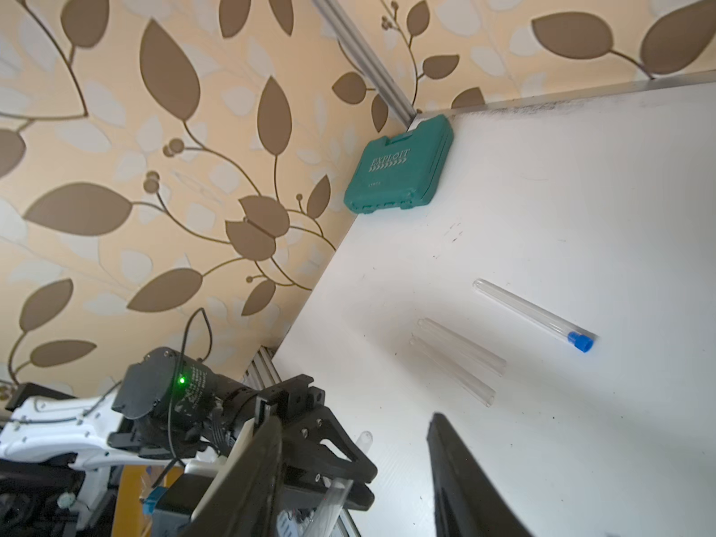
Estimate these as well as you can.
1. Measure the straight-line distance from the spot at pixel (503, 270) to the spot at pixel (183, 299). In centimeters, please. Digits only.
65.7
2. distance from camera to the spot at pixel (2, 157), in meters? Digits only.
0.474
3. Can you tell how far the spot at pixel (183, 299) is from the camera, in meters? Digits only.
0.675
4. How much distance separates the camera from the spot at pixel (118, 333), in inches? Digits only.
24.8
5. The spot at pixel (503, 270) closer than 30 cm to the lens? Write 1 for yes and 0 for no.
0
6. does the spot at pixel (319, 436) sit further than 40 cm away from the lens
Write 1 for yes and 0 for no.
0
